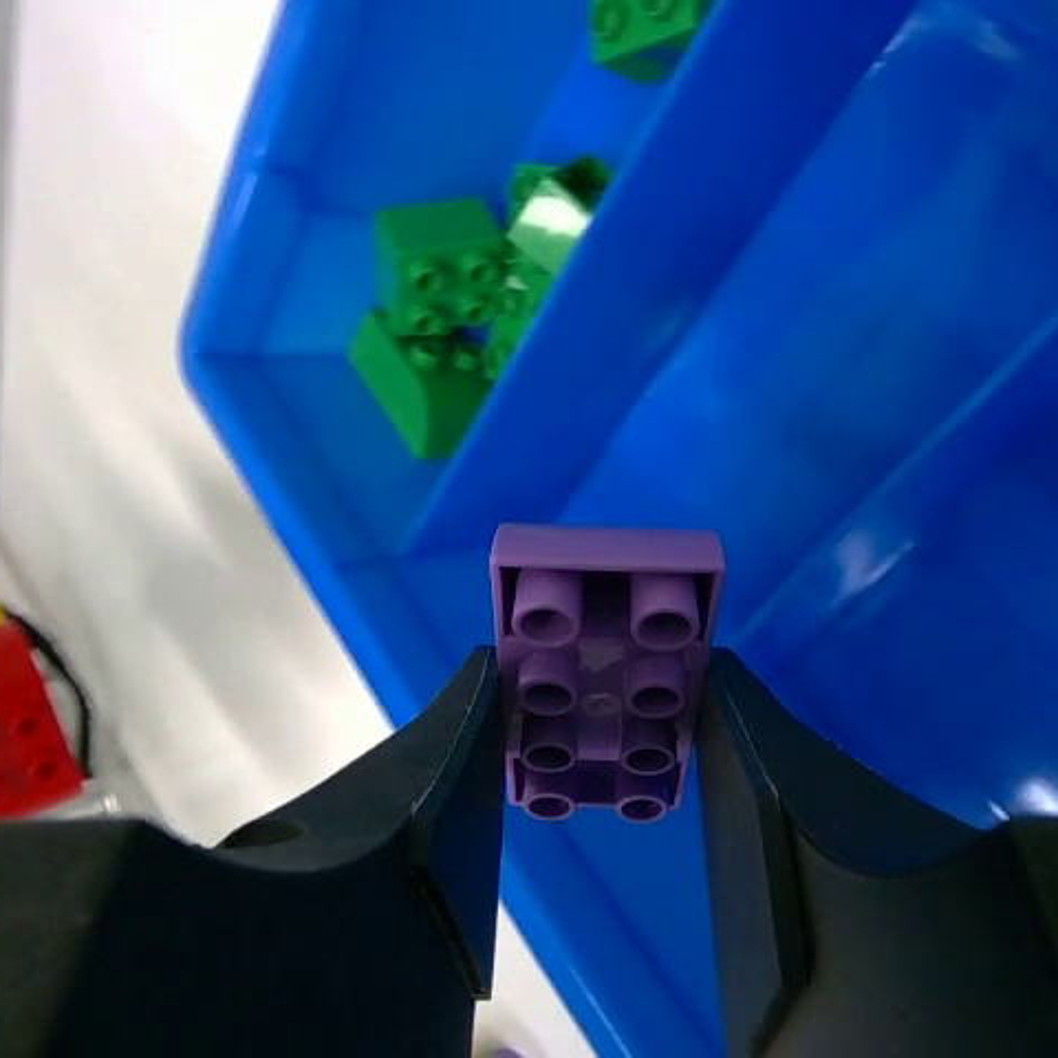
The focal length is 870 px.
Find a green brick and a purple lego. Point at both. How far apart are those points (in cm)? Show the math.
Green brick: at (439, 252), depth: about 24.3 cm
Purple lego: at (607, 611), depth: about 12.4 cm
Gap in the image plane: about 10.3 cm
Depth gap = 24.3 - 12.4 = 11.9 cm
Straight-line distance = sqrt(gap in the image plane^2 + depth gap^2) = sqrt(10.3^2 + 11.9^2) = 15.7 cm
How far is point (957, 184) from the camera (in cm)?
18.4
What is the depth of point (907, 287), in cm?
19.4
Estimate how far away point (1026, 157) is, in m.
0.17
